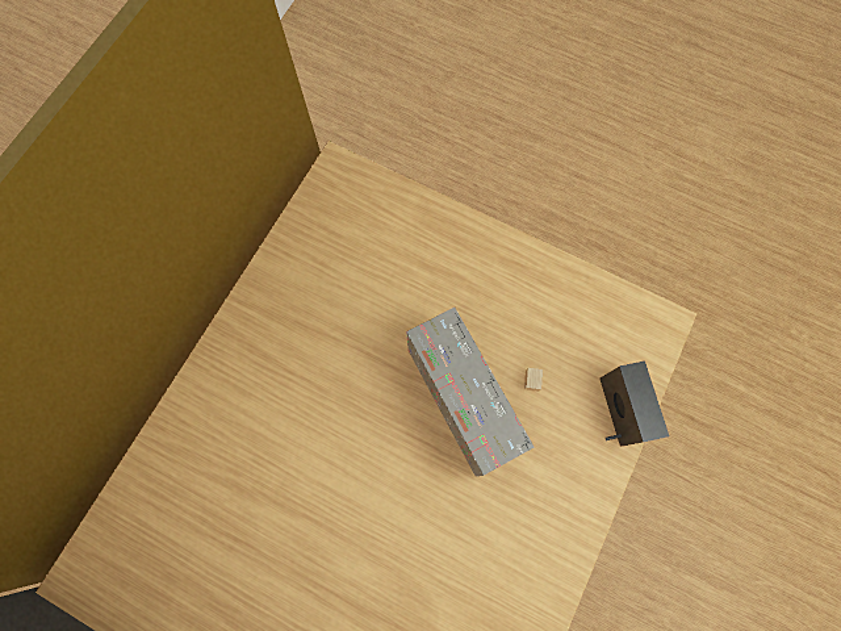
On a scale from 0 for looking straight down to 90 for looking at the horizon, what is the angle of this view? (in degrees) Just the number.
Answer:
16
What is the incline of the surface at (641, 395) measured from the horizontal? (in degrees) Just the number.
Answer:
0
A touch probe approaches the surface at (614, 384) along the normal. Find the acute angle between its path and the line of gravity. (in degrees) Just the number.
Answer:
90
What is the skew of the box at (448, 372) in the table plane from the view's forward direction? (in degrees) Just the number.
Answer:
27
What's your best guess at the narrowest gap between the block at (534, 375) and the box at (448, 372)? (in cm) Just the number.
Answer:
6.1
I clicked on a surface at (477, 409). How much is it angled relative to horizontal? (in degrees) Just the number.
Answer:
0
